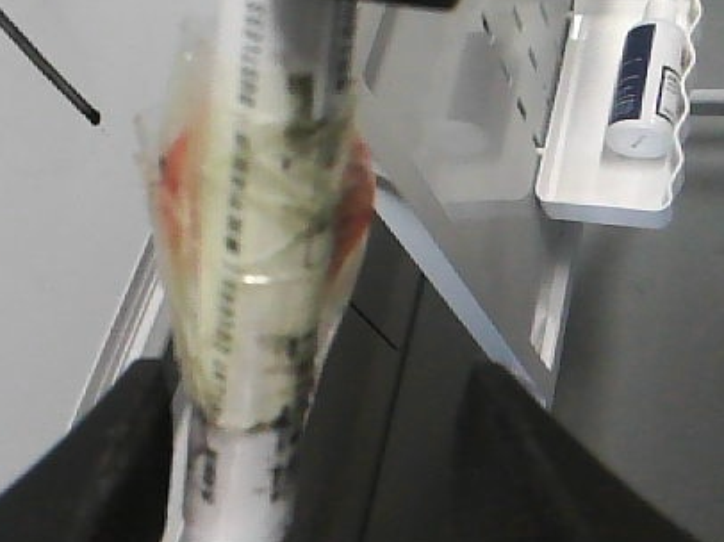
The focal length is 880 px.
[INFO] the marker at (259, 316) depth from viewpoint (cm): 10.2
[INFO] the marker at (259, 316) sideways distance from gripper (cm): 0.6 left
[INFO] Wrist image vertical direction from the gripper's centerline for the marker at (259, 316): up
